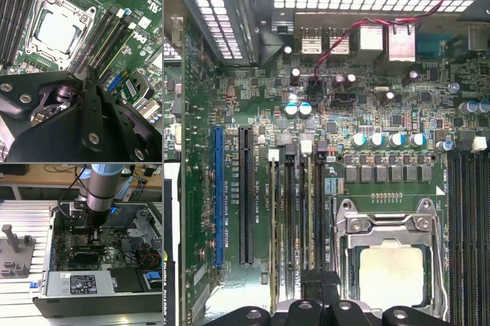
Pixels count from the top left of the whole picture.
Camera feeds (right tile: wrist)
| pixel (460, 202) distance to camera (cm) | 22.6 |
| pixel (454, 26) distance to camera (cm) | 20.6 |
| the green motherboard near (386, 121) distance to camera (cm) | 22.3 |
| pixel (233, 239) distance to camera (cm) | 20.6 |
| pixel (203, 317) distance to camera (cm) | 17.0 |
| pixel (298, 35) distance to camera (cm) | 20.3 |
